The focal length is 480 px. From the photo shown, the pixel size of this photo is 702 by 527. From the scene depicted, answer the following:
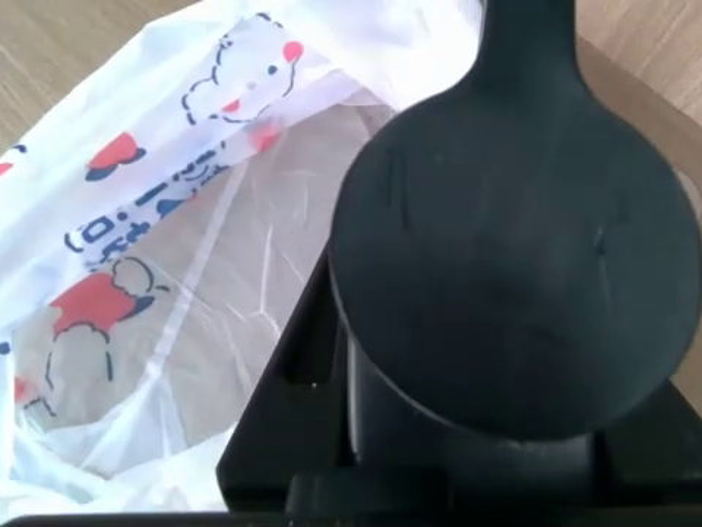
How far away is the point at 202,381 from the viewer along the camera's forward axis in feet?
0.97

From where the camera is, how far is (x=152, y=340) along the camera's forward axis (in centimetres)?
30.3

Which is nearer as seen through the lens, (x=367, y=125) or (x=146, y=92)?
(x=146, y=92)

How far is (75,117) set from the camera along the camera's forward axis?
21.5cm

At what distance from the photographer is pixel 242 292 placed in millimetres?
313

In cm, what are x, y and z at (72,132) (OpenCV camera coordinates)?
(-11.9, -5.6, 21.5)

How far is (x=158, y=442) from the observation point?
0.28 metres

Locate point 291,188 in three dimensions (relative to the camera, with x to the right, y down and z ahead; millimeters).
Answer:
(-40, -52, 331)

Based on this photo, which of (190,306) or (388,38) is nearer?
(388,38)

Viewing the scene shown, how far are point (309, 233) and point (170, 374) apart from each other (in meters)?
0.12

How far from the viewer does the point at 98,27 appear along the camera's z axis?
349mm

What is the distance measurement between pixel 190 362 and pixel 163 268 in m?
0.06

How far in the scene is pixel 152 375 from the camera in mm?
297

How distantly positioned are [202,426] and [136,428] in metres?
0.04

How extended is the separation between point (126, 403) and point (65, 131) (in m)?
0.16

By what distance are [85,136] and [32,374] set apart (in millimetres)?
153

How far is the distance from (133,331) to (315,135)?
0.17m

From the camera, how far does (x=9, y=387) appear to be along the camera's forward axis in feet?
0.94

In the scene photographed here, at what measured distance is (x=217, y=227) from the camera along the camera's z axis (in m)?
0.32

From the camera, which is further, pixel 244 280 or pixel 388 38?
pixel 244 280

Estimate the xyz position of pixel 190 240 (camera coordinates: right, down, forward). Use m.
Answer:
(-0.104, -0.015, 0.321)
